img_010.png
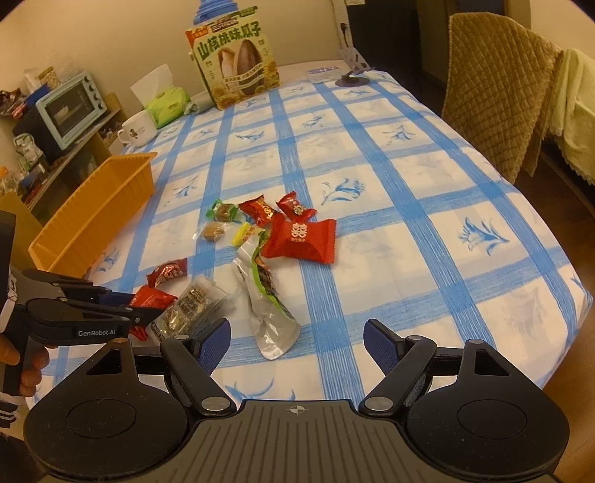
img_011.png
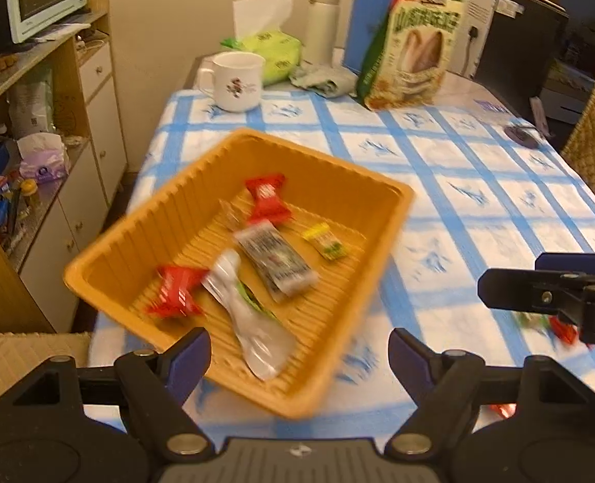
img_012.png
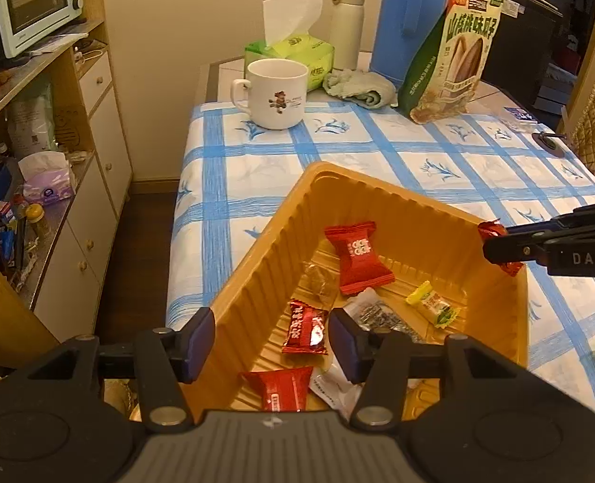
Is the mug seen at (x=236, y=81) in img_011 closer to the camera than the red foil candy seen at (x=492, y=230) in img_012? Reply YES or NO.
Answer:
NO
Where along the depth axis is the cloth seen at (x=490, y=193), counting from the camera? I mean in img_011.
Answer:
around 510 mm
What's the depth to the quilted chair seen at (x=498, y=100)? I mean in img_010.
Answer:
around 556 mm
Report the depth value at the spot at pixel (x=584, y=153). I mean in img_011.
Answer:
around 896 mm
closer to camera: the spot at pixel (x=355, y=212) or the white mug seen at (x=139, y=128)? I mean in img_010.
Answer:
the spot at pixel (x=355, y=212)
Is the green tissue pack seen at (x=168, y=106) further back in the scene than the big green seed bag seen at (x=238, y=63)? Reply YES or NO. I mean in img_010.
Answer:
YES
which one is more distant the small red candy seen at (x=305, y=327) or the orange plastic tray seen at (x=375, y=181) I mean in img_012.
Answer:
the orange plastic tray
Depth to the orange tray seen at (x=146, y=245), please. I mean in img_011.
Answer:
around 325 mm
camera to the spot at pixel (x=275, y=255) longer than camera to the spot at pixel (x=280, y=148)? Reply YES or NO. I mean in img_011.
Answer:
NO
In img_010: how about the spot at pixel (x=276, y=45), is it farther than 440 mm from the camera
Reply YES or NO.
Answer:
YES
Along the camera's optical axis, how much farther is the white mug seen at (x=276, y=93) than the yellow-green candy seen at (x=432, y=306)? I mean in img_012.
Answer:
around 139 mm
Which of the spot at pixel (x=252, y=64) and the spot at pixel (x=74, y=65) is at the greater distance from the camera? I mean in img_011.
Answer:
the spot at pixel (x=74, y=65)
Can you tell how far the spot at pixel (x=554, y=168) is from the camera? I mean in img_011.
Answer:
around 614 mm
